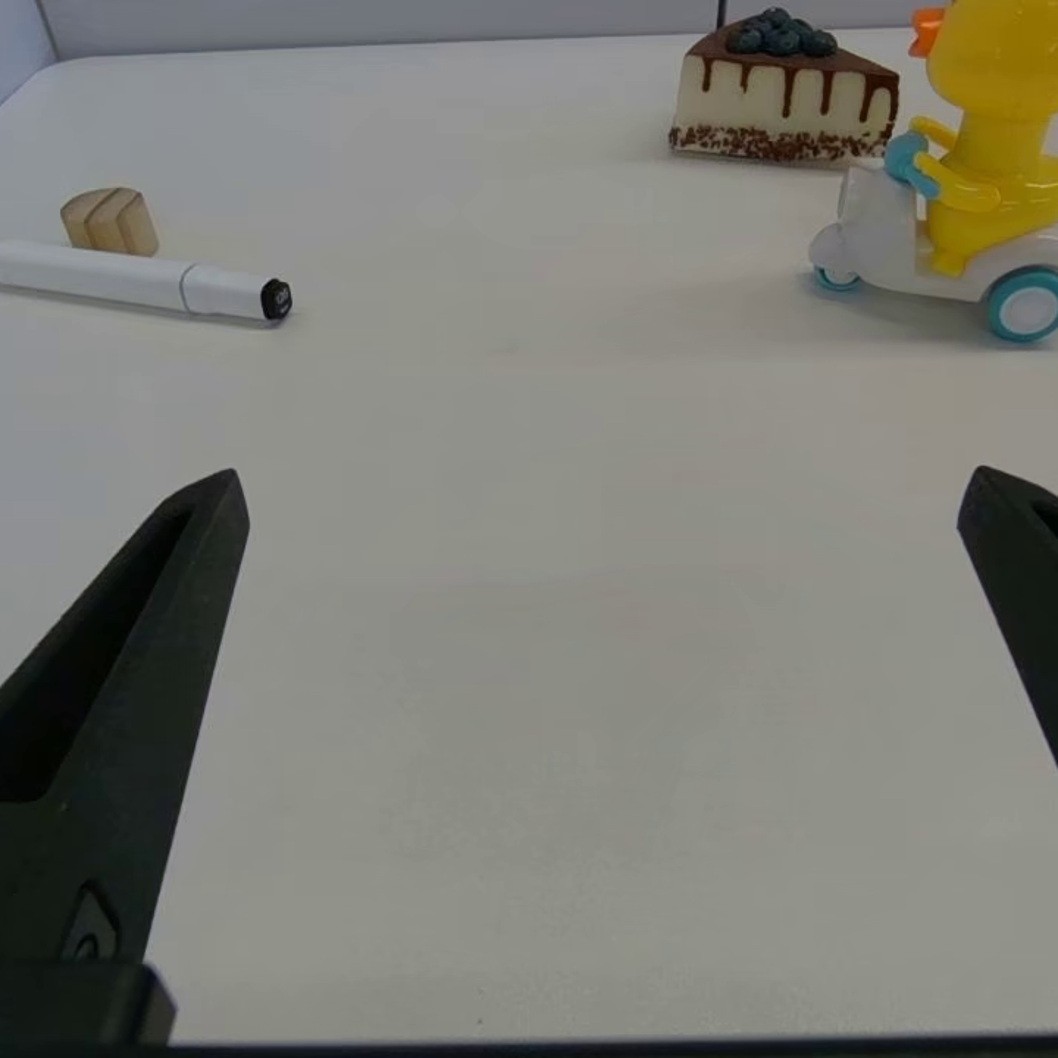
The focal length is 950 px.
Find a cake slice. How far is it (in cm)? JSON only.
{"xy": [788, 100], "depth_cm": 40.6}
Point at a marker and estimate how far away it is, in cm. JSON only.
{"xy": [194, 288], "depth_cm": 34.5}
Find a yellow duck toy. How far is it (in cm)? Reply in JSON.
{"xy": [1023, 53], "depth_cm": 26.7}
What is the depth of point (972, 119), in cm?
28.8
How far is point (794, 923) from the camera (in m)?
0.178
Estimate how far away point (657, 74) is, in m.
0.535
